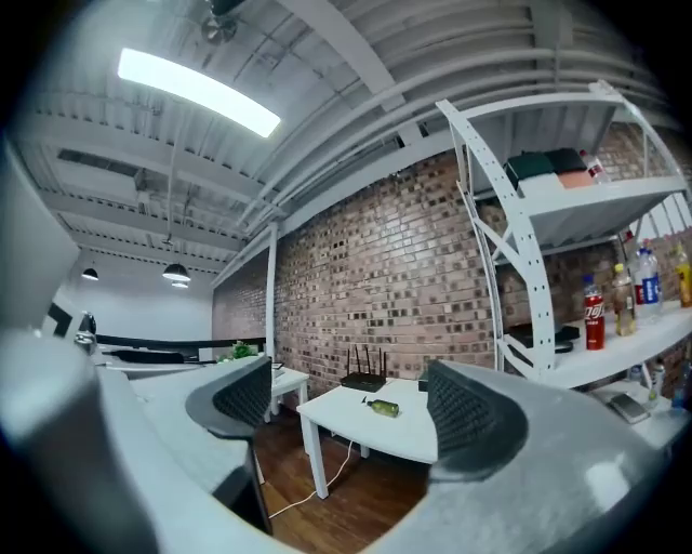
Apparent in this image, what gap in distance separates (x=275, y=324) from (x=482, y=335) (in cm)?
213.1

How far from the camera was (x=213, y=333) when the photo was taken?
4.604 meters

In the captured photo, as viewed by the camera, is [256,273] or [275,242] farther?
[256,273]

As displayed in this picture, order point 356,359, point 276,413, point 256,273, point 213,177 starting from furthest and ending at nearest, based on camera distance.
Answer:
point 256,273 > point 276,413 > point 213,177 > point 356,359

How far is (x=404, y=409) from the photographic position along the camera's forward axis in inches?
24.10

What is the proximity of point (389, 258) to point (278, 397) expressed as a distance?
211.7cm

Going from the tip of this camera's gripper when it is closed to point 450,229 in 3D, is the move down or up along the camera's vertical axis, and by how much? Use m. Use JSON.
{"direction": "up", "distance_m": 0.363}

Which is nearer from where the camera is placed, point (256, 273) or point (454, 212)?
point (454, 212)

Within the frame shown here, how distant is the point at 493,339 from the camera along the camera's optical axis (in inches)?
26.95

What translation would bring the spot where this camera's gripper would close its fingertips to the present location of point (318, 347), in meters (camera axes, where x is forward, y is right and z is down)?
(1.355, -0.265, 0.598)

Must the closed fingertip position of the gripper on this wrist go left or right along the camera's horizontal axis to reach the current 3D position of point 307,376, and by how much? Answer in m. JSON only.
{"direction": "left", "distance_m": 0.302}

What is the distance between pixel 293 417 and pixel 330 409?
1.422m

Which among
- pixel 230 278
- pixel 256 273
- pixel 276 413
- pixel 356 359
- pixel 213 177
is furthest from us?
pixel 230 278

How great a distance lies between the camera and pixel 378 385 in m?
0.857

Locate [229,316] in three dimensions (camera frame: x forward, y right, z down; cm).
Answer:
(339.6, -282.2, 90.7)

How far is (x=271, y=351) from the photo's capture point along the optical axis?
1730mm

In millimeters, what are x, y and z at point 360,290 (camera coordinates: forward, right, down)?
(1273, 104, 92)

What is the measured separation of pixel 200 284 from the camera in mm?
4408

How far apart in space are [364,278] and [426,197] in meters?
0.760

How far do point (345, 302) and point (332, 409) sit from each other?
0.808 meters

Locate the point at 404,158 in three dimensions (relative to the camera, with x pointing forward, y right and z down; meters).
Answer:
(1.173, 0.492, -1.027)

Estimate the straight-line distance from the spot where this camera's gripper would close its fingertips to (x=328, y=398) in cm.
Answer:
91.1

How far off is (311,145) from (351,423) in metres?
1.810

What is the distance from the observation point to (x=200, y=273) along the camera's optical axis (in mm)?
4444

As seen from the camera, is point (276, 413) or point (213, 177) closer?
point (213, 177)

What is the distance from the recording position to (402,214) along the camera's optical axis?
3.738 feet

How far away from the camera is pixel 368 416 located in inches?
23.66
